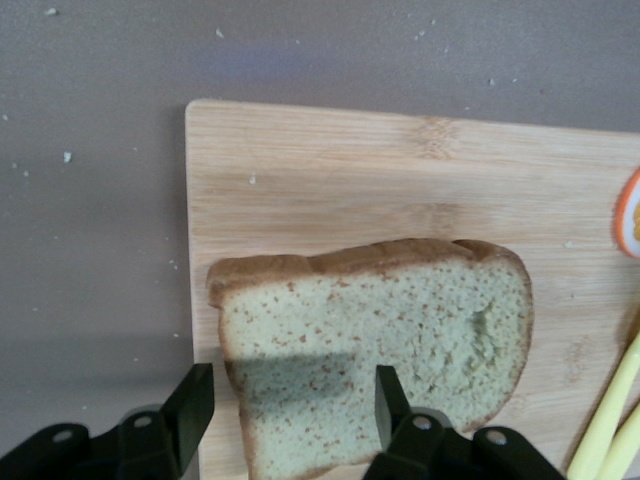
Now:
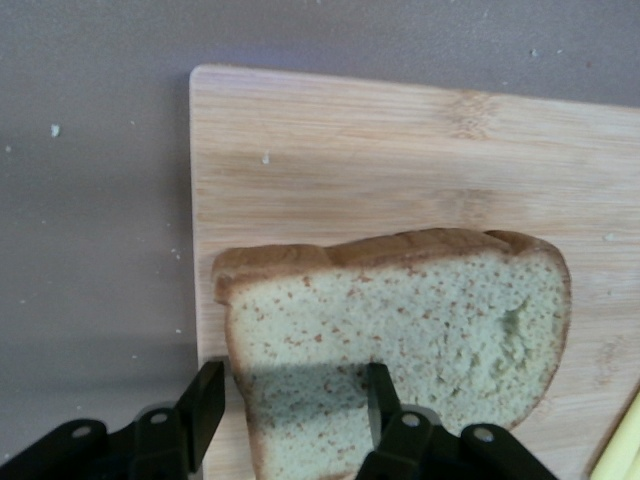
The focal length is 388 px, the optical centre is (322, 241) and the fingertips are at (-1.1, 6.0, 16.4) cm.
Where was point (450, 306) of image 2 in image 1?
[422, 308]
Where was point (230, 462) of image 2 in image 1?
[225, 457]
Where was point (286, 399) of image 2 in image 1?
[275, 395]
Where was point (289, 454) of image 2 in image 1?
[279, 447]
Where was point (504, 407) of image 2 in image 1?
[477, 402]
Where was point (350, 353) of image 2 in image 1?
[332, 353]
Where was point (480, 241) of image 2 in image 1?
[446, 249]
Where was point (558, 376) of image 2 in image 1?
[528, 374]
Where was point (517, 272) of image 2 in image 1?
[481, 276]
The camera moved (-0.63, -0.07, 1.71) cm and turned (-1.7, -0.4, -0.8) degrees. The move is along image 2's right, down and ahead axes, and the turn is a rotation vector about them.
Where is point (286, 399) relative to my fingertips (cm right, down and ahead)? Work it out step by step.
Same point in image 1: (275, 395)
Lens distortion: small
Corrected for the turn = (275, 395) rotated by (1.7, 0.4, 0.8) degrees = (276, 381)
Parallax in y = 381 - 399 = -18 px
Pixels from centre = 381 - 241 = 140 px
Depth = (focal length * move down - pixels from centre * move ahead) / parallax = (388 * (-0.07) - 140 * 1.71) / (-18) = (-27.16 - 239.4) / (-18) = -266.56 / (-18) = 14.8 cm
Right of the camera = (x - centre x) * depth / focal length = (286 - 322) * 14.8 / 388 = -1.4 cm
Down from the camera = (y - centre y) * depth / focal length = (399 - 241) * 14.8 / 388 = 6.0 cm
From the fingertips = (right, down, depth) - fingertips = (-1.4, 6.0, 14.8) - (-1.1, 6.0, 16.4) = (-0.3, 0.0, -1.6) cm
Is that point where the fingertips would close? yes
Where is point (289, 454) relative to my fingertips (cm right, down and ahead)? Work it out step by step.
Same point in image 1: (279, 447)
Lens distortion: small
Corrected for the turn = (279, 447) rotated by (1.7, 0.4, 0.8) degrees = (280, 432)
Parallax in y = 432 - 454 = -22 px
Pixels from centre = 432 - 241 = 191 px
Depth = (focal length * move down - pixels from centre * move ahead) / parallax = (388 * (-0.07) - 191 * 1.71) / (-22) = (-27.16 - 326.61) / (-22) = -353.77 / (-22) = 16.1 cm
Right of the camera = (x - centre x) * depth / focal length = (289 - 322) * 16.1 / 388 = -1.4 cm
Down from the camera = (y - centre y) * depth / focal length = (454 - 241) * 16.1 / 388 = 8.8 cm
From the fingertips = (right, down, depth) - fingertips = (-1.4, 8.8, 16.1) - (-1.1, 6.0, 16.4) = (-0.3, 2.8, -0.3) cm
Is that point where the fingertips would close? no
